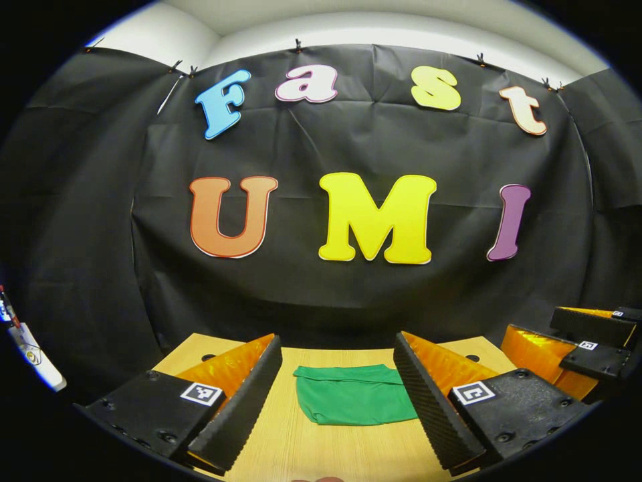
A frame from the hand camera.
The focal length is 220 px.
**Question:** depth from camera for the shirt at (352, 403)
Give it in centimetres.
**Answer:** approx. 31.3cm

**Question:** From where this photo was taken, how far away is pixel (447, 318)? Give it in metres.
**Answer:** approx. 0.571m

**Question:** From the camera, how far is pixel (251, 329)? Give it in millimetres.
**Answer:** approx. 631mm

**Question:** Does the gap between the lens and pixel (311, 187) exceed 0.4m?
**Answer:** yes

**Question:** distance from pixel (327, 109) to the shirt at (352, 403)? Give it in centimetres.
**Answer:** approx. 87.5cm

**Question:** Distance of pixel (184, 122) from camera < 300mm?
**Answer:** no

